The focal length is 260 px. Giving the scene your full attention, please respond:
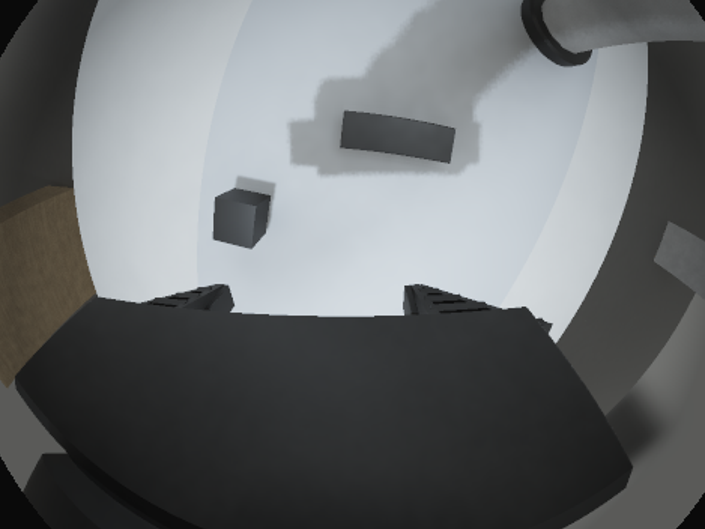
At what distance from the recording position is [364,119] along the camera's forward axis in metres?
0.171

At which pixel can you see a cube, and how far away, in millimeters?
(241, 217), 191 millimeters

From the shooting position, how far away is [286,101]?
0.182 metres

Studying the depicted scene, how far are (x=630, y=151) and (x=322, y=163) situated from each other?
397 millimetres

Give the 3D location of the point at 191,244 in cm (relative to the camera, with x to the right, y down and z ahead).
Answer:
(-17.7, -2.1, 24.5)

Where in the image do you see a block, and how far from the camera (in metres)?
[397,136], 0.176 metres

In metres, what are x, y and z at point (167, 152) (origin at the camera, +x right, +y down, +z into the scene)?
(-0.190, -0.111, 0.199)

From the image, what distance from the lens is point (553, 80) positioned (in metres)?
0.152

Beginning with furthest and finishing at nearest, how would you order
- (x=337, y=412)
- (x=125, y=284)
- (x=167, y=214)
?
(x=125, y=284), (x=167, y=214), (x=337, y=412)

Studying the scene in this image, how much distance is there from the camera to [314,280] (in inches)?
10.26

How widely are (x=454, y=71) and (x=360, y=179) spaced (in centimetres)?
13.1

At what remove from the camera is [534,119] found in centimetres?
17.6

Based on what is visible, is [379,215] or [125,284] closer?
[379,215]

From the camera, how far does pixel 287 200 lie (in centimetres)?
22.3

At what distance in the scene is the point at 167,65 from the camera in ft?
0.508

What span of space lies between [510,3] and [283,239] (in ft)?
1.095

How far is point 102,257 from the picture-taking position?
0.257m

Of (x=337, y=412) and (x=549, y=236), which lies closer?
(x=337, y=412)

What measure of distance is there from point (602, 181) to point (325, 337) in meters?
0.361
